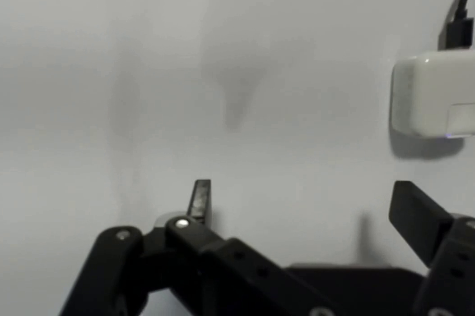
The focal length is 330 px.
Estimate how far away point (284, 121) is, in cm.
20.3
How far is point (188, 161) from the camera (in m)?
0.204
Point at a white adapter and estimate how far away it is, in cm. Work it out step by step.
Location: (445, 83)
Edge pixels: (444, 50), (444, 137)
Size in pixels = 137 − 50 = 87 px
True size ≈ 4.6 cm
Depth = focal length × true size / size in pixels = 330 × 4.6 / 87 = 17.4 cm
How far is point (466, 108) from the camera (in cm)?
17.8
